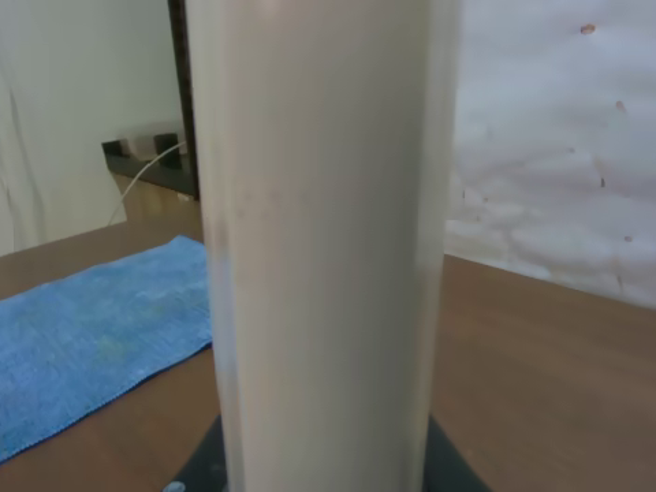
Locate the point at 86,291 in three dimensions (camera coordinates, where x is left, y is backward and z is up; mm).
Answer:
(303, -555, -58)

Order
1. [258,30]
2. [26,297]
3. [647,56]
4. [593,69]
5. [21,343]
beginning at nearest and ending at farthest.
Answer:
1. [258,30]
2. [647,56]
3. [593,69]
4. [21,343]
5. [26,297]

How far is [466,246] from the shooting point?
1.867ft

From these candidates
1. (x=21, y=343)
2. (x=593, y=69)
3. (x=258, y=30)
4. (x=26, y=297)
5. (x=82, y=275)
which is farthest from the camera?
(x=82, y=275)

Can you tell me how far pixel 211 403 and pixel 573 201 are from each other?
399 mm

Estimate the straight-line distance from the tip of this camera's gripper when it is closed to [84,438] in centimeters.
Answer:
31.4

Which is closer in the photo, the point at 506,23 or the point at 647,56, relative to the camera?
the point at 647,56

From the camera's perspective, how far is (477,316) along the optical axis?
44.4cm

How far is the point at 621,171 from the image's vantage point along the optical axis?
42.2 cm

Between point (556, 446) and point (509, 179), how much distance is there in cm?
30.1

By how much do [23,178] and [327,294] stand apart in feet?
5.342

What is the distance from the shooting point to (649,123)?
0.397 meters

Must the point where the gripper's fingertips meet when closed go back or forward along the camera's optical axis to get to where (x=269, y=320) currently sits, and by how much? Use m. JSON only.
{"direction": "back", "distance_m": 0.046}

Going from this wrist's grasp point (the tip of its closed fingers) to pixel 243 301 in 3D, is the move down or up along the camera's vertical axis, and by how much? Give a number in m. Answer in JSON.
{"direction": "up", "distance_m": 0.025}

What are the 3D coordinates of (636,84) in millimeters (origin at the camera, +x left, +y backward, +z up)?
(-271, -397, 142)

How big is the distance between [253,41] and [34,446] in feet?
1.277

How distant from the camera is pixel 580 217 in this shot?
0.459m

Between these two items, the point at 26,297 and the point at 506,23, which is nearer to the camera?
the point at 506,23

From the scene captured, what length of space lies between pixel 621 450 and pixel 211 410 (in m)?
0.285

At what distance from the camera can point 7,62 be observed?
4.162 ft

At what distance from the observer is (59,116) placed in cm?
138.5

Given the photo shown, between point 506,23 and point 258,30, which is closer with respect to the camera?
point 258,30

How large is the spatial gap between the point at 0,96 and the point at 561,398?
156.6 centimetres

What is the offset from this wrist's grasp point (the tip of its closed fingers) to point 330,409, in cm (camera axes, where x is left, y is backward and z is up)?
(-0.2, 4.4, 1.1)

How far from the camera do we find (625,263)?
439mm

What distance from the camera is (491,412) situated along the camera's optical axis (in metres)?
0.323

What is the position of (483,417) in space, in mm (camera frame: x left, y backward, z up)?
(-111, -320, -123)
